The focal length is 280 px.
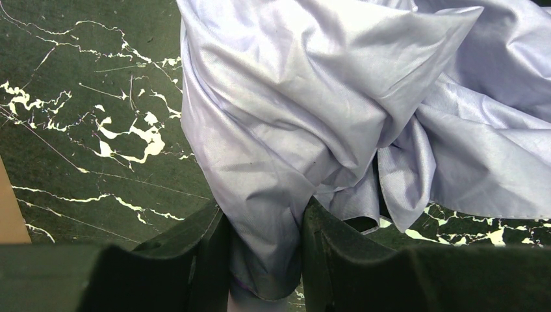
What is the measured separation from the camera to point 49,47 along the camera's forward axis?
6.20 inches

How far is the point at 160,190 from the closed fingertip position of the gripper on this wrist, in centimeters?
6.5

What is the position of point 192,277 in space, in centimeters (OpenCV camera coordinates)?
(-1.8, 2.7, 6.4)

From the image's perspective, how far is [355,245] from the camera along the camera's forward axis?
0.07 metres

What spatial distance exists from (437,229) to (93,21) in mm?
227

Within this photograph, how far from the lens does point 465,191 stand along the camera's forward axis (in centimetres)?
10.5

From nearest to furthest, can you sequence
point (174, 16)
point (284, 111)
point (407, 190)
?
point (284, 111)
point (407, 190)
point (174, 16)

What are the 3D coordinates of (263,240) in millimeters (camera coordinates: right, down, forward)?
(-3, 30, 102)

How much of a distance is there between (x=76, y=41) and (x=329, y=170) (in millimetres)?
157

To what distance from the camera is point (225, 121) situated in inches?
3.64

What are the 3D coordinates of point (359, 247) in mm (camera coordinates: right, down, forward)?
(23, 23, 71)

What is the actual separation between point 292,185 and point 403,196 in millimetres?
53

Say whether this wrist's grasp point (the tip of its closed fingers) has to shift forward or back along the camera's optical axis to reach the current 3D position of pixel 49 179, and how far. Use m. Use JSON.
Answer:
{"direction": "forward", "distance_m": 0.019}

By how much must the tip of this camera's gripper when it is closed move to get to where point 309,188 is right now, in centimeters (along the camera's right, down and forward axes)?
(1.7, -0.7, -4.5)

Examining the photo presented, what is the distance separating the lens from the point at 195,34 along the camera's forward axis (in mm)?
87

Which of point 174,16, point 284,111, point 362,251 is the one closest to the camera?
point 362,251

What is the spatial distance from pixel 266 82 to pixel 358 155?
4.2cm

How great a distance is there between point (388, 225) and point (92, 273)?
0.518 ft

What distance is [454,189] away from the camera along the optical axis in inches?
4.27

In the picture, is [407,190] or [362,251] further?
[407,190]

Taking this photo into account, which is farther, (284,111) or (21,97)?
(21,97)

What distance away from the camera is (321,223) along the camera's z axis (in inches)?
3.67

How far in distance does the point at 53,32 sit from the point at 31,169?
0.268ft

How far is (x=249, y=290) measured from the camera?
0.365 feet

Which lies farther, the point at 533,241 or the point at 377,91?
the point at 533,241

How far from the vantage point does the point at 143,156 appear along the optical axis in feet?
0.54

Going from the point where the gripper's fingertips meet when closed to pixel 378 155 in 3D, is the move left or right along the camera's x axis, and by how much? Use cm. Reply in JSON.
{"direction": "right", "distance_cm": 4.9}
